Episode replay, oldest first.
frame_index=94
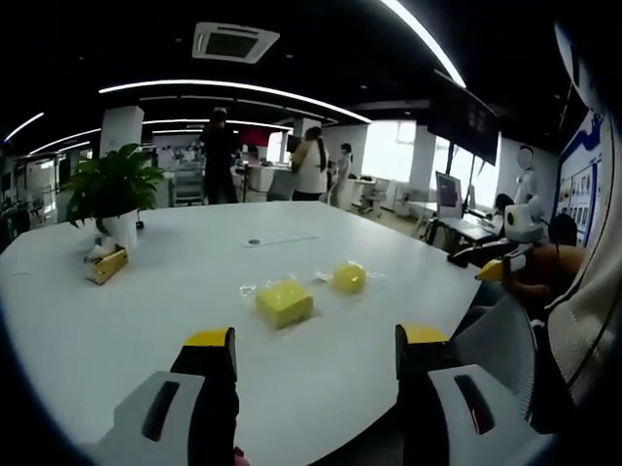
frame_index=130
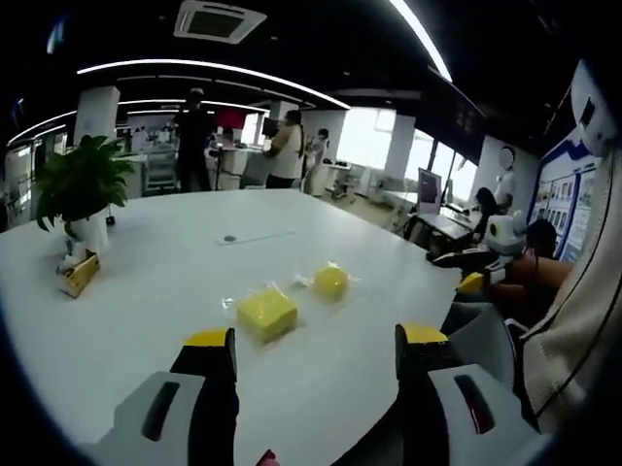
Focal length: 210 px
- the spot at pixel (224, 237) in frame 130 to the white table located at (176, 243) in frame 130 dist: 6 inches.
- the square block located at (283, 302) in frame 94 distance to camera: 14 inches.
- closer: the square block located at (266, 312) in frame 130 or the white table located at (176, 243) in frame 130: The square block.
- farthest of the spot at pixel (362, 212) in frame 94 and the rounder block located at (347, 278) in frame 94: The spot at pixel (362, 212) in frame 94.
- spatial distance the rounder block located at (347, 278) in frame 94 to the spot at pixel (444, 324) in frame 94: 10 inches.
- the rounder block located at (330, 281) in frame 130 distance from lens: 18 inches.
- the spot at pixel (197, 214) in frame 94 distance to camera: 34 inches.
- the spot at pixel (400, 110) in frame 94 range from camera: 164 inches.
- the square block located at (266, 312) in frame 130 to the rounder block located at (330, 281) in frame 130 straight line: 7 inches.
